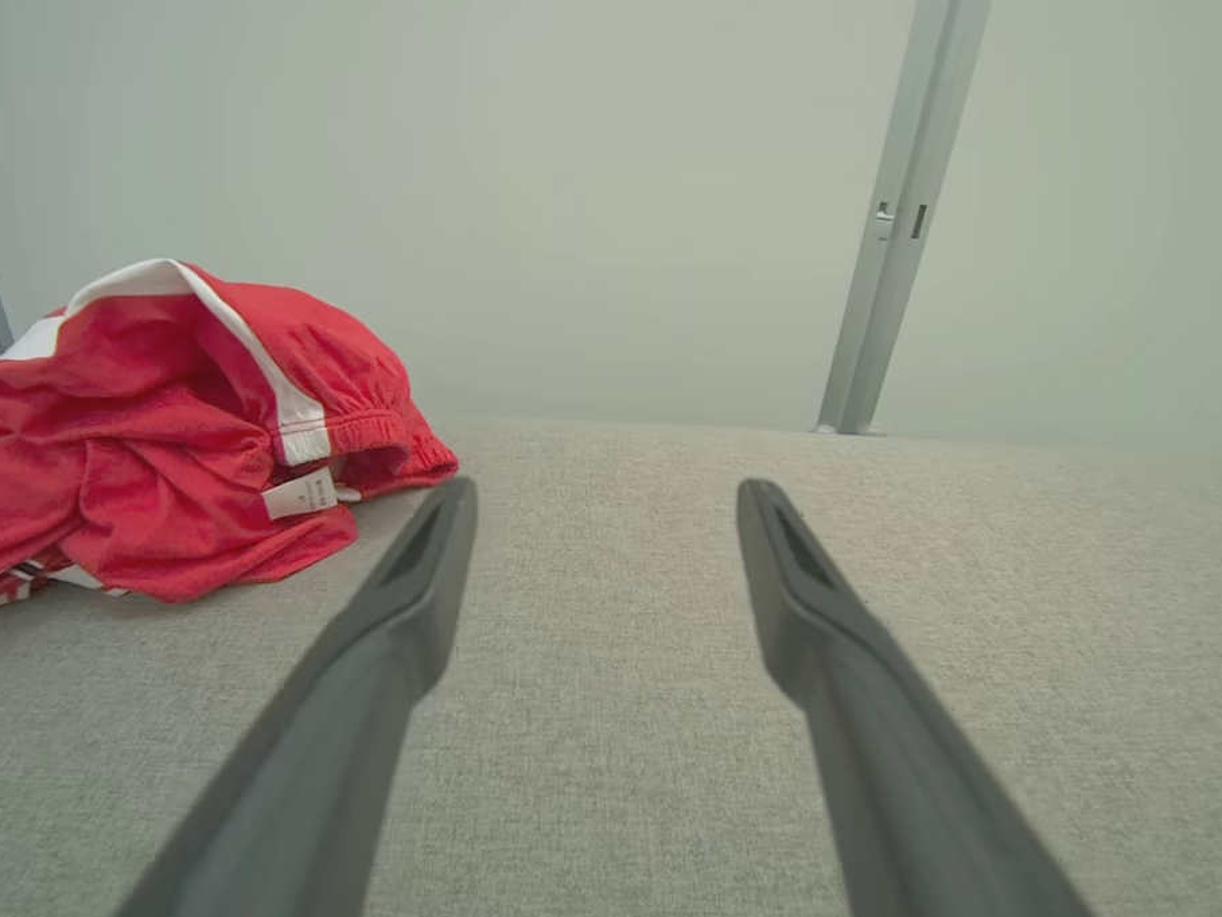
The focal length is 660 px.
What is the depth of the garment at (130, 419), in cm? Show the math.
Actual size ≈ 12.9 cm
Endpoints: (99, 280), (171, 601)
Size in pixels = sqrt((171 - 99)^2 + (601 - 280)^2) = 329 px
Depth = focal length * actual size / size in pixels = 660 * 12.9 / 329 = 25.9 cm
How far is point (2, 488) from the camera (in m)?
0.251
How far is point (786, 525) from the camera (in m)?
0.093
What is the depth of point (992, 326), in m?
0.748
